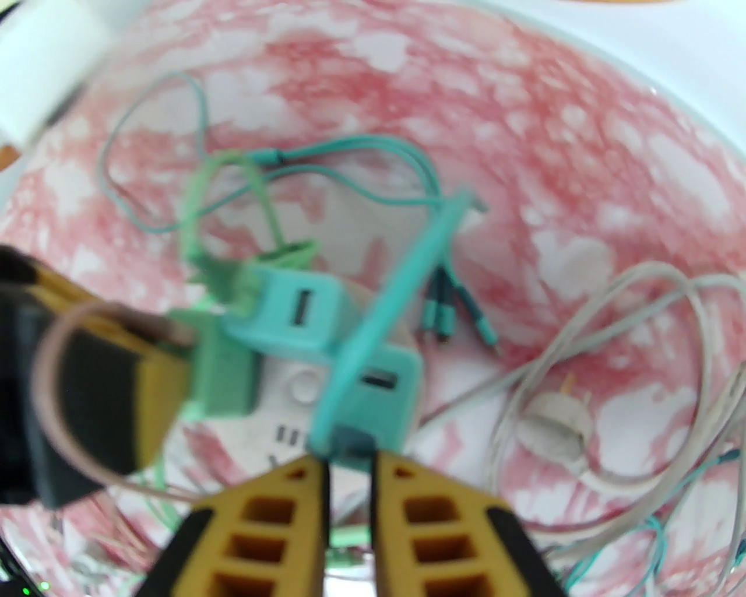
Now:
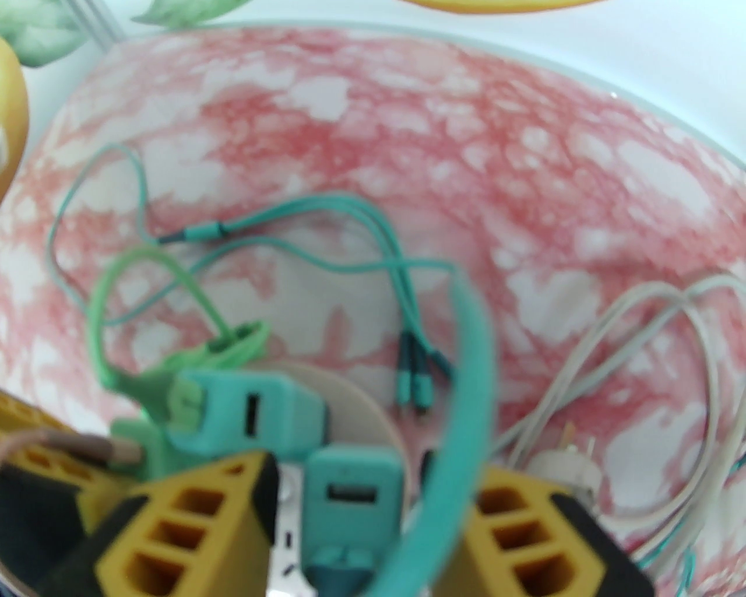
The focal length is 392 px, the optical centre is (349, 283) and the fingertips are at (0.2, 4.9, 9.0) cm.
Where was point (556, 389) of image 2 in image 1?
[562, 339]
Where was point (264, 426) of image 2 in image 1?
[311, 317]
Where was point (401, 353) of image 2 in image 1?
[431, 283]
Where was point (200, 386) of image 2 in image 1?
[261, 277]
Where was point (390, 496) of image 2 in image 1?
[408, 385]
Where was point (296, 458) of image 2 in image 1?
[332, 350]
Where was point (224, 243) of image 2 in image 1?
[279, 169]
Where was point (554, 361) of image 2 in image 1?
[564, 315]
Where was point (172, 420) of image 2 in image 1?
[234, 302]
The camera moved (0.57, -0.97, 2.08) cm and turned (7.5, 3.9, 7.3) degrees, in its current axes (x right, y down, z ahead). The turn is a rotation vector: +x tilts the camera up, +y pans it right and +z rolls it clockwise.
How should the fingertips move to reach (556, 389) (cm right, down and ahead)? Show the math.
Match in image 1: (562, 339)
Lens distortion: too large to triangulate
Depth by eye ≈ 14.1 cm
Right of the camera ≈ 8.7 cm
Down from the camera ≈ 4.5 cm
From the fingertips = (right, down, depth) - fingertips = (8.7, 4.5, 14.1) - (0.2, 4.9, 9.0) = (8.5, -0.4, 5.1) cm
Between the fingers? no
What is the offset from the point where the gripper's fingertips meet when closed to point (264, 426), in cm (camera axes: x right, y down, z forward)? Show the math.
Match in image 1: (311, 317)
Lens distortion: too large to triangulate
Depth by eye ≈ 9.8 cm
Right of the camera ≈ -2.3 cm
Down from the camera ≈ 3.8 cm
From the fingertips = (right, down, depth) - fingertips = (-2.3, 3.8, 9.8) - (0.2, 4.9, 9.0) = (-2.5, -1.1, 0.8) cm
Between the fingers? maybe
